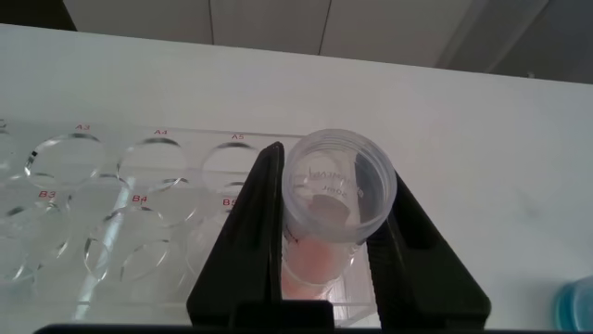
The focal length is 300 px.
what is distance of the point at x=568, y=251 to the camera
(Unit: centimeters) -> 20.7
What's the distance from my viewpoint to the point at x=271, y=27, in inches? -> 36.8
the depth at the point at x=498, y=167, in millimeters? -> 244
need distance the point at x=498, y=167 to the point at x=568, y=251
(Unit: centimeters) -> 7.3
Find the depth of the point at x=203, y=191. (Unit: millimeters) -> 202
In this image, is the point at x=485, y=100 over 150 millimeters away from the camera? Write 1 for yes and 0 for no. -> 1
